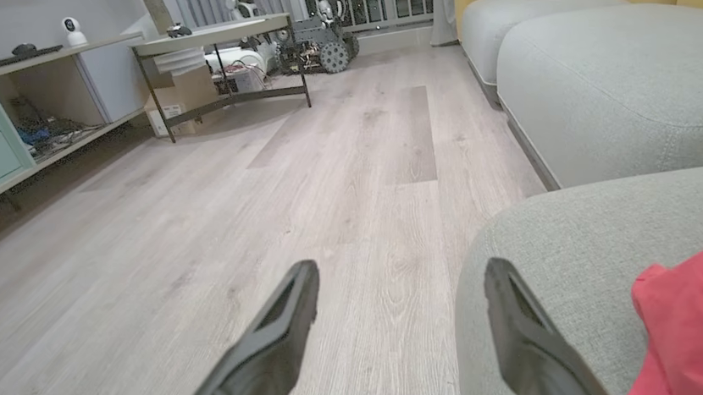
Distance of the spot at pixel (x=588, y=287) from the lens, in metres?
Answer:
0.280 m.
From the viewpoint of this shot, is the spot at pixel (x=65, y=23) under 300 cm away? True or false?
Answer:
True.
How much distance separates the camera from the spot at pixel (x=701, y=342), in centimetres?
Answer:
15.5 cm.
